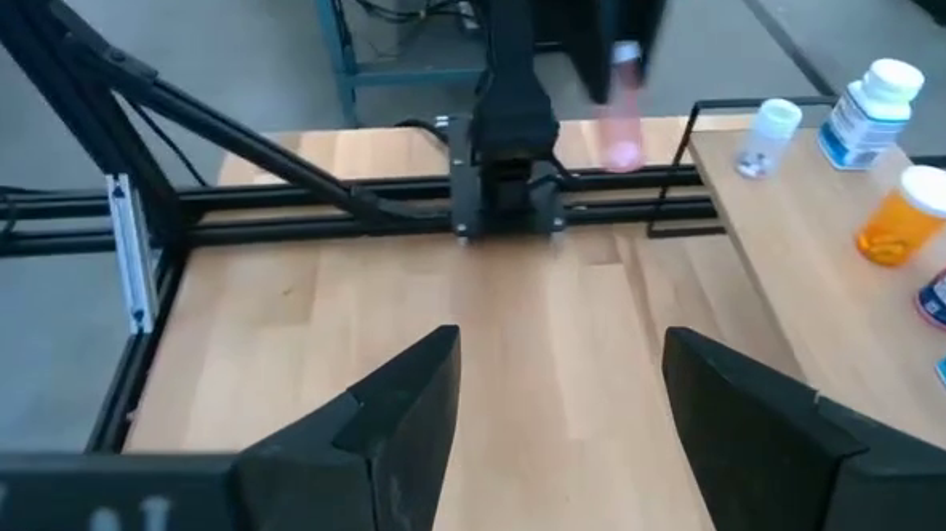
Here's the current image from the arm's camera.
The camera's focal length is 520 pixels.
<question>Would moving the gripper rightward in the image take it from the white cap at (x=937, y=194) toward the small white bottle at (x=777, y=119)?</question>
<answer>No</answer>
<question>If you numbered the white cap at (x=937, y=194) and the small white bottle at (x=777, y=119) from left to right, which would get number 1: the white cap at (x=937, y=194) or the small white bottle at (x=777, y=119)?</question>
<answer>The small white bottle</answer>
